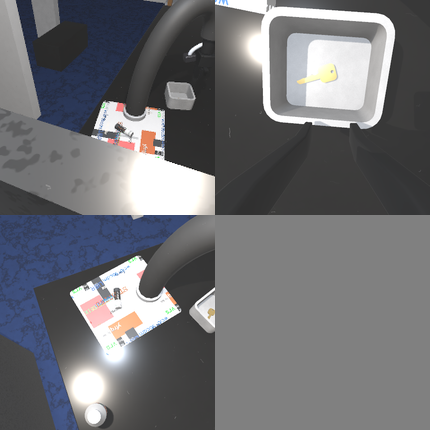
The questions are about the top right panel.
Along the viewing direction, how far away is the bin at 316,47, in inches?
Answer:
6.9 inches
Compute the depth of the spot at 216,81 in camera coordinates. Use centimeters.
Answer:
19.6 centimeters
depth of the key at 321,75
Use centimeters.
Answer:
17.8 centimeters
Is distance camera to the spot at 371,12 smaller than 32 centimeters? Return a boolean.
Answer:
true
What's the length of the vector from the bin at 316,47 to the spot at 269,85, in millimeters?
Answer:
78 millimeters
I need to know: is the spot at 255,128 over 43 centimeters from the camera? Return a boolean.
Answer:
false
